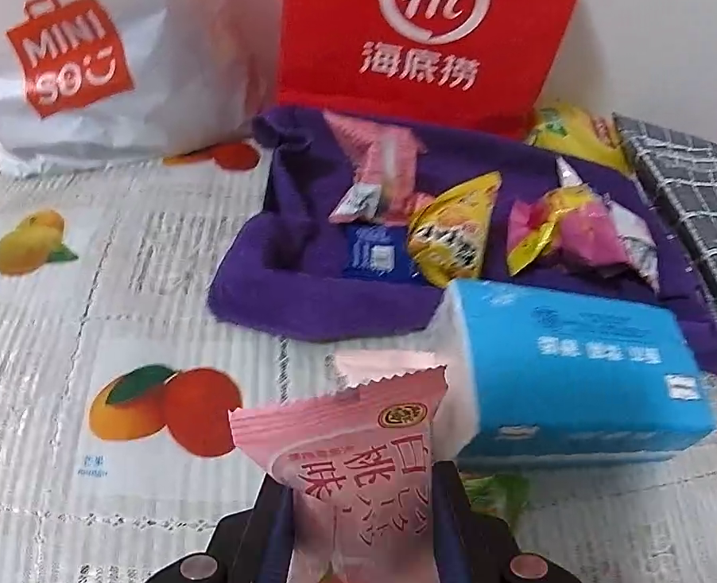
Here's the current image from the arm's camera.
depth of the surface at (482, 458): 0.215 meters
dist the surface at (164, 170) to the surface at (482, 458): 0.319 meters
lens-to-surface at (354, 8) distance: 0.336 meters
estimated depth of the surface at (541, 171): 0.428 meters
